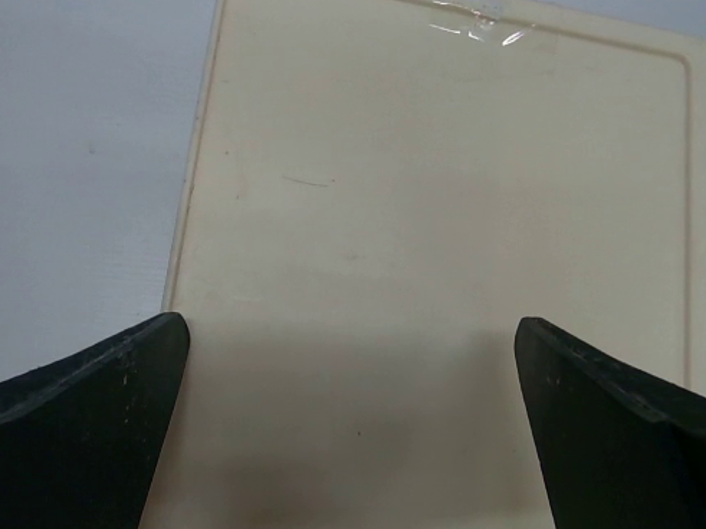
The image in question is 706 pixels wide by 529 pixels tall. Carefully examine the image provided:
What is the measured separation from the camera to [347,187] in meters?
0.170

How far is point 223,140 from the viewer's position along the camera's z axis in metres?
0.167

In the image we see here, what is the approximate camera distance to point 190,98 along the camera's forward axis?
406 millimetres

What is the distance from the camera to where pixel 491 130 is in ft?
0.586

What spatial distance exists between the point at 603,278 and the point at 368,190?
79 mm

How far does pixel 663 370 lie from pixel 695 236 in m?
0.046

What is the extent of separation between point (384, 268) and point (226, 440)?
0.065 m

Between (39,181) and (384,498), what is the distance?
33.9cm

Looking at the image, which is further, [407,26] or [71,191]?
[71,191]

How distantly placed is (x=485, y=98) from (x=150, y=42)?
1.038ft

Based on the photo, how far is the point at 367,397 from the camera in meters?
0.160

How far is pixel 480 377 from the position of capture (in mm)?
165

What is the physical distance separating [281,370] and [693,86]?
0.169 metres

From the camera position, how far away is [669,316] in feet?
0.571

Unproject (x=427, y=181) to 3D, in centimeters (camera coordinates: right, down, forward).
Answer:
(2.3, -2.6, 17.3)

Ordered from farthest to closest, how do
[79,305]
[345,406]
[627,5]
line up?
[627,5], [79,305], [345,406]

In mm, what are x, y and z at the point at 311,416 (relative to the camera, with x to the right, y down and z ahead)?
(-12, 42, 157)

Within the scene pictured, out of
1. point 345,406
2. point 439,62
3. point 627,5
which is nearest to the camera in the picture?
point 345,406

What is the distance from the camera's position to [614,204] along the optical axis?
17.9 centimetres

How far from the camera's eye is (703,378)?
17.1 cm

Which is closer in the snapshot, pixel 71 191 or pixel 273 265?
pixel 273 265

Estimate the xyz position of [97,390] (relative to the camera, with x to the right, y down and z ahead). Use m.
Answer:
(-0.046, 0.023, 0.102)

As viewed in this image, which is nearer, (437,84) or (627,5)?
(437,84)
